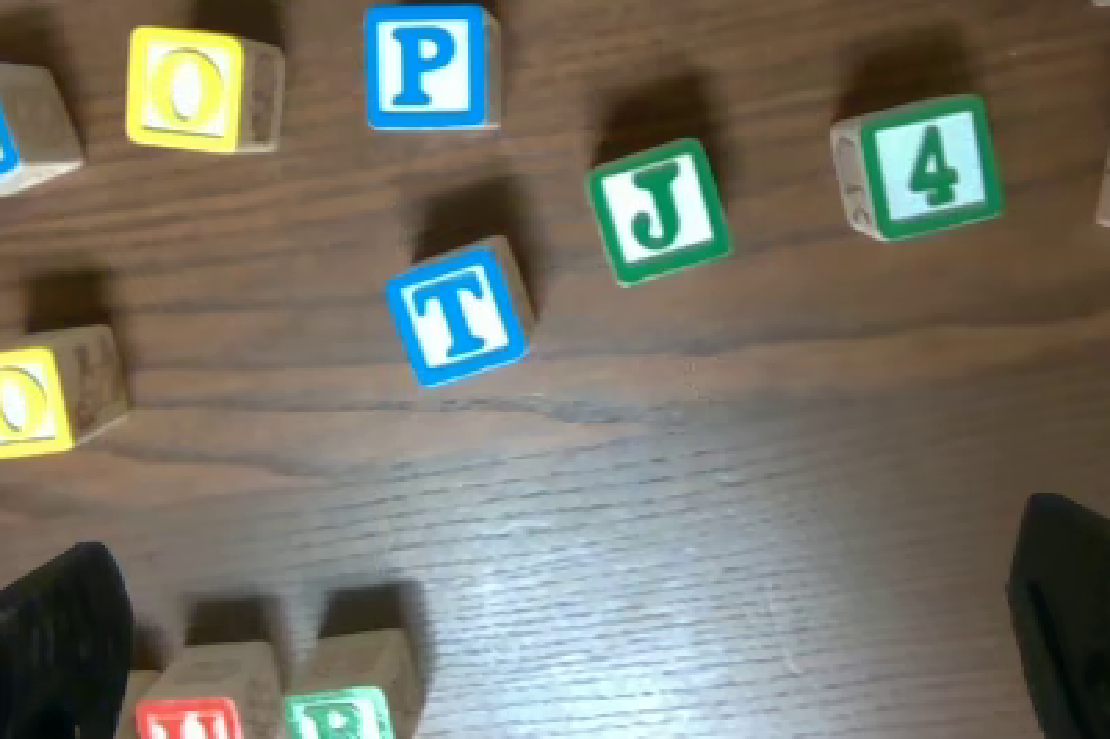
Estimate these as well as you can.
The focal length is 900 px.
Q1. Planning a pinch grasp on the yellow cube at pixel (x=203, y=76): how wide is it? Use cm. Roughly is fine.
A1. About 4 cm across.

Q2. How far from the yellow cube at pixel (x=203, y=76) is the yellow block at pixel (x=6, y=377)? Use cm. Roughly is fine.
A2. Approximately 10 cm.

